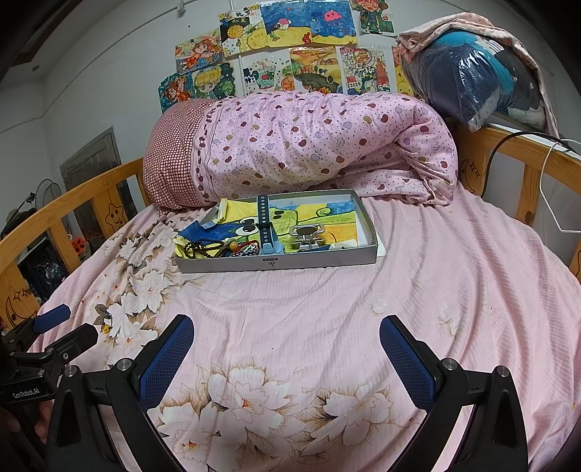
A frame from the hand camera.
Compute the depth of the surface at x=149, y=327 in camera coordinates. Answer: Estimated at 27.0 cm.
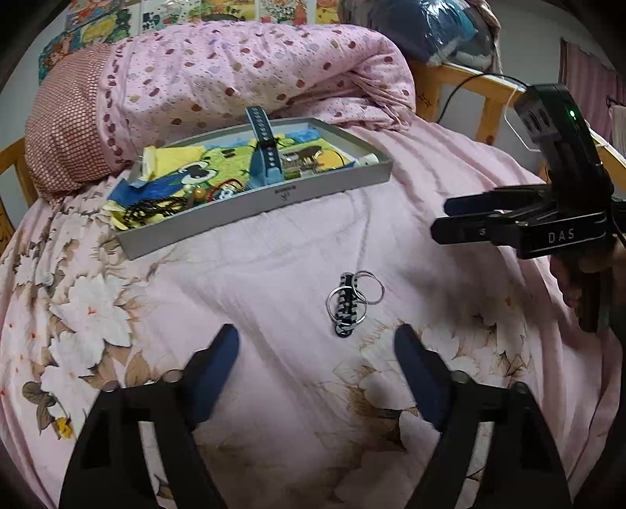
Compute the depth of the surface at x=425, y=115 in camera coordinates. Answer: Estimated at 52.4 cm.
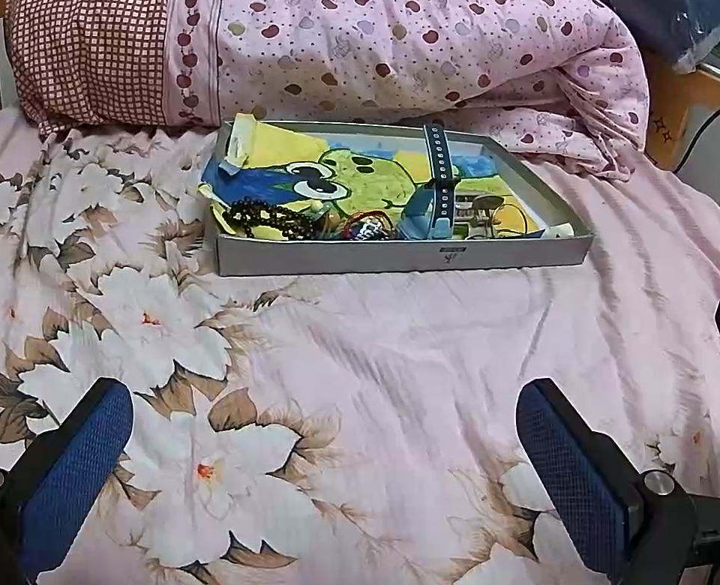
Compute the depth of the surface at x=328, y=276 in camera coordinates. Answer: Estimated at 34.5 cm.
